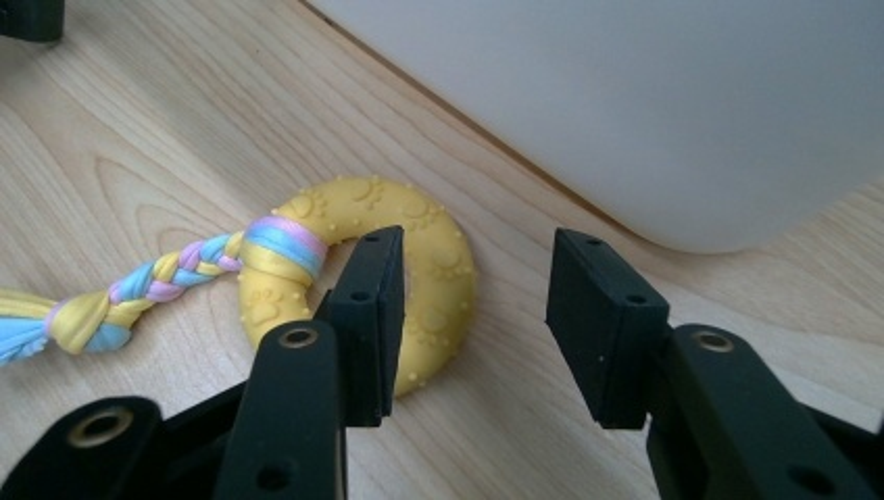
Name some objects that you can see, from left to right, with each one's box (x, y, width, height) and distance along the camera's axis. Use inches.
- yellow ring rope toy: [0, 177, 475, 219]; 5.3 in
- white plastic container: [313, 0, 571, 252]; 3.7 in

